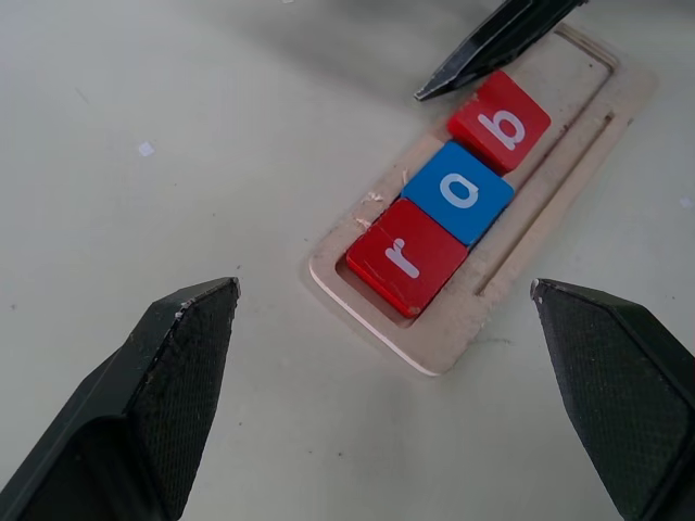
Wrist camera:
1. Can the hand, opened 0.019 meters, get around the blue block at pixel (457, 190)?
no
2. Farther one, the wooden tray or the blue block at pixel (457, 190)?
wooden tray
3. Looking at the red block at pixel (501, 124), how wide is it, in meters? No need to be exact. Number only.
0.03
